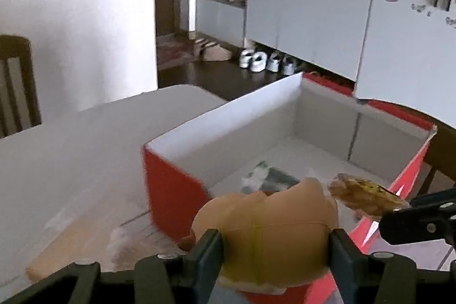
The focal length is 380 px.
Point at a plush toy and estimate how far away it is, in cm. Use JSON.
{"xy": [277, 235], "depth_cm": 13.9}
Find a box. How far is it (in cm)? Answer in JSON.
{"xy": [305, 124], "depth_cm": 56.1}
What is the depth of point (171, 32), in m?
3.100
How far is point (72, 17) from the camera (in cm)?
105.3
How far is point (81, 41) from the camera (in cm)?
112.0
